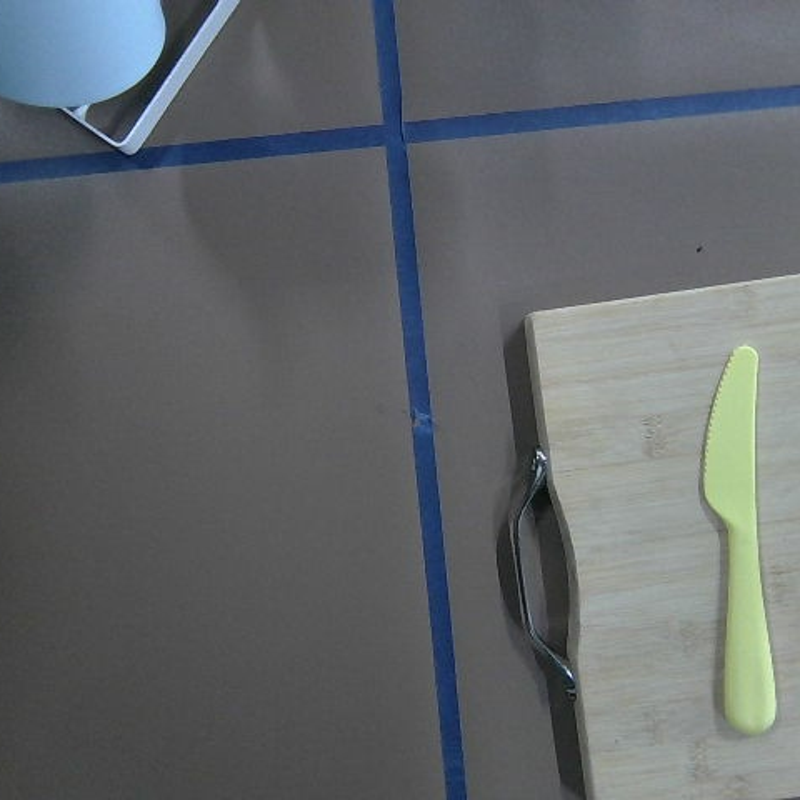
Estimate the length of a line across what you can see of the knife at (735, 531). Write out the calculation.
True size ≈ 17.2 cm
Endpoints: (727, 361), (746, 734)
Size in the image = √((746 - 727)² + (734 - 361)²) = 373 px
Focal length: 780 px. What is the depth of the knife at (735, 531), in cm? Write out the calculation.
Distance from the camera = focal length · true size / size in the image = 780 · 17.2 / 373 = 36.0 cm
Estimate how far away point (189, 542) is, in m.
0.37
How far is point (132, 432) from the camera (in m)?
0.36
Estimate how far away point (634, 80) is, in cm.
36.2
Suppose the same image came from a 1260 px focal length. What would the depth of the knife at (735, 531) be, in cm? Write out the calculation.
Distance from the camera = focal length · true size / size in the image = 1260 · 17.2 / 373 = 58.1 cm
